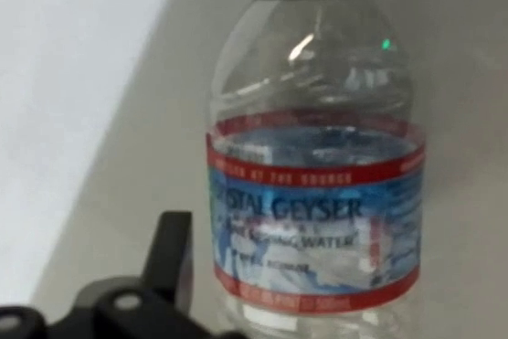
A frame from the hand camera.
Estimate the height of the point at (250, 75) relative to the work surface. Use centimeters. 4.8 cm.
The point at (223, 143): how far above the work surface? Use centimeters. 5.1 cm.
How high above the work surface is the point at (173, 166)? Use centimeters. 0.0 cm.
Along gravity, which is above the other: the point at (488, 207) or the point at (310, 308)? The point at (310, 308).
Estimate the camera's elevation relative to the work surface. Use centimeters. 22.3 cm.
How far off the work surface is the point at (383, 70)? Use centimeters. 4.5 cm.
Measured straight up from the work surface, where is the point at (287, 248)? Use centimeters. 6.2 cm.
